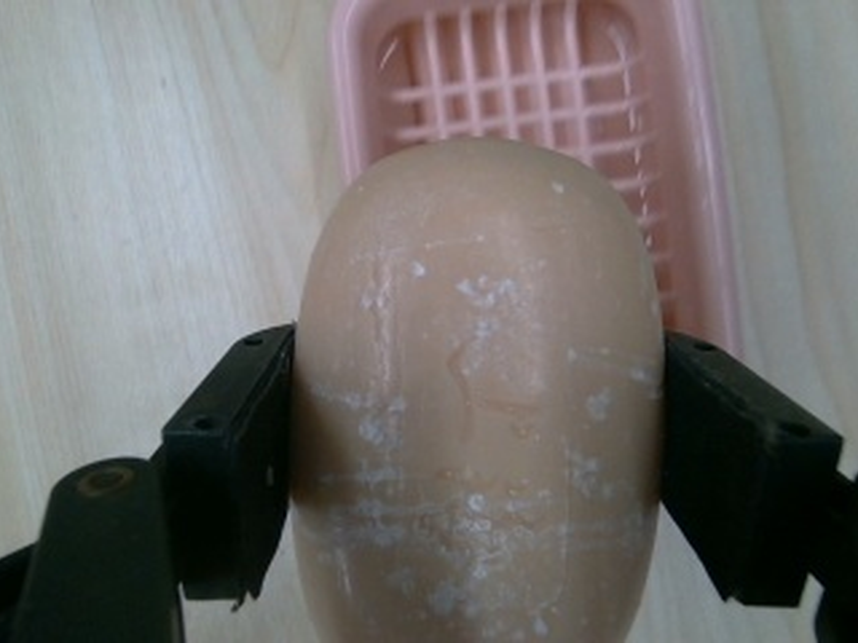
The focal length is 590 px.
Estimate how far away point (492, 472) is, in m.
0.068
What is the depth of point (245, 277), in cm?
16.5
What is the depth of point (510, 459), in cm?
6.8
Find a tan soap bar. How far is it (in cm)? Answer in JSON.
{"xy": [473, 462], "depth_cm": 6.8}
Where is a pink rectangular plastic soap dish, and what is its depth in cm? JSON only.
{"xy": [572, 76], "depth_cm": 14.2}
